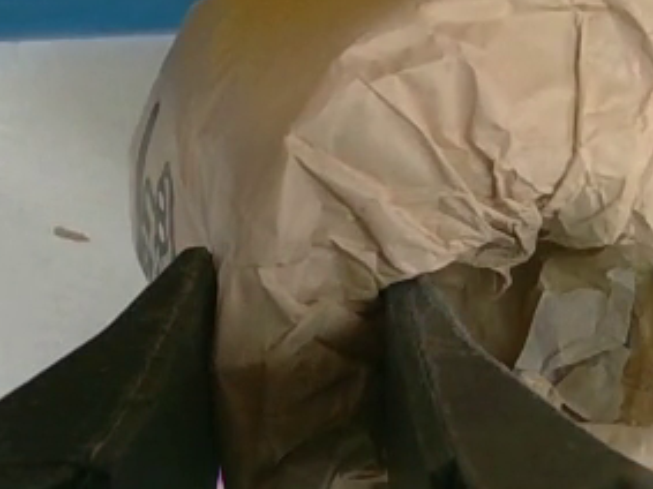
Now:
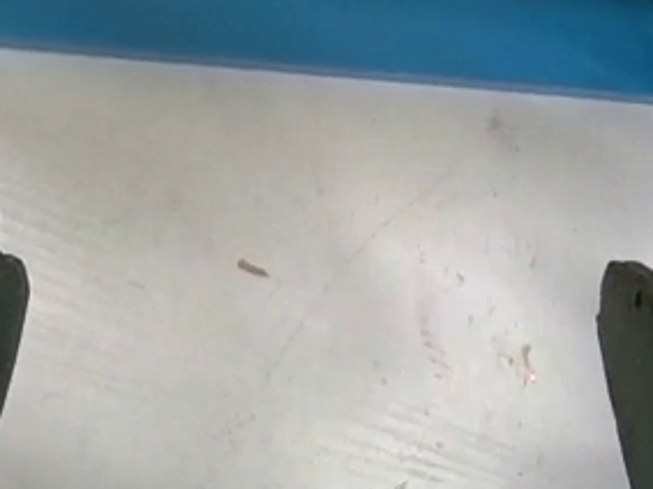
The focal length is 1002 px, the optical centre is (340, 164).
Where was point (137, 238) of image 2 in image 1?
out of view
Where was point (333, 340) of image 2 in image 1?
hidden
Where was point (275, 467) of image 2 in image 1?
hidden
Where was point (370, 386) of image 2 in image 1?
hidden
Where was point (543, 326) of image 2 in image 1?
hidden
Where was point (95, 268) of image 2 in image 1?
out of view
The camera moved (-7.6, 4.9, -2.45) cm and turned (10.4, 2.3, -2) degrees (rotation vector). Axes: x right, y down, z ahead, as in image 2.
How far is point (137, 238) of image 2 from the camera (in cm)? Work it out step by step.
Same point in image 1: out of view, so can't triangulate
Depth ≈ 34.3 cm
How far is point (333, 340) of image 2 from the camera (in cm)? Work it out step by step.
Same point in image 1: hidden, so can't triangulate
Depth ≈ 37.2 cm
